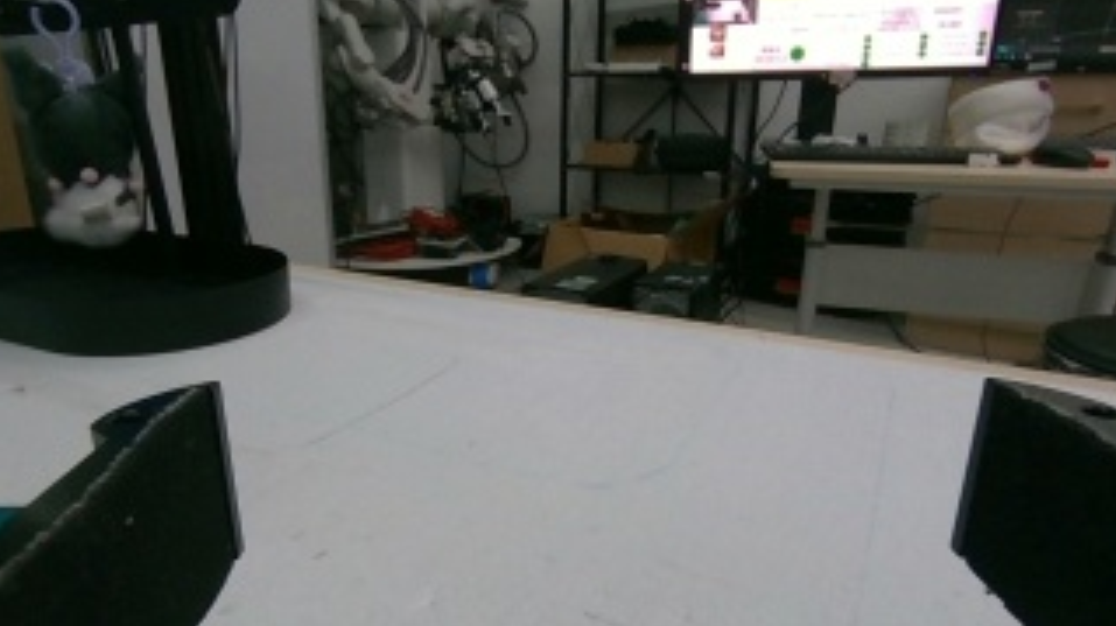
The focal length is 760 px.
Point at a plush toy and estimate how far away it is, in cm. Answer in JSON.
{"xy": [78, 124], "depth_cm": 49.0}
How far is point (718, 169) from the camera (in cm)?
276.7
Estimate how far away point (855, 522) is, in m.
0.250
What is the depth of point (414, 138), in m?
2.691
